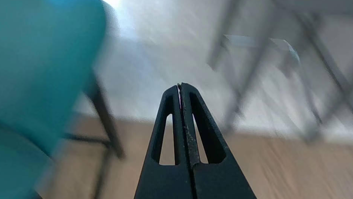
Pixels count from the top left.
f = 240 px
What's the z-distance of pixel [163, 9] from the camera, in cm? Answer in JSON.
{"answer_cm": 163.9}

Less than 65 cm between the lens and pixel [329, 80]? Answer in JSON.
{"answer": false}

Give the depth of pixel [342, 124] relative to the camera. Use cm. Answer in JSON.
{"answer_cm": 116.5}

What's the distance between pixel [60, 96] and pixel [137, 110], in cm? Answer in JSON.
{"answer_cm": 77.7}

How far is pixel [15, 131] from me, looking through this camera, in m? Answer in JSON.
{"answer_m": 0.217}

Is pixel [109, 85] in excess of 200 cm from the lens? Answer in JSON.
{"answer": false}

